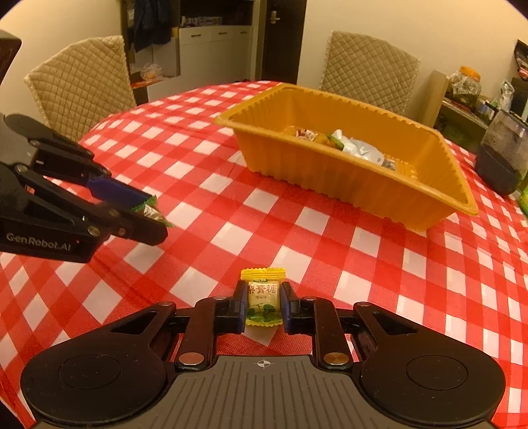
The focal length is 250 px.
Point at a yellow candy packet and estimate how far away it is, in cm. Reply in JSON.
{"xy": [264, 282], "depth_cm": 14.0}
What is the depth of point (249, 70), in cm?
275.7
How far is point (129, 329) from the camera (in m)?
0.07
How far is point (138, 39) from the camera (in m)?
1.45
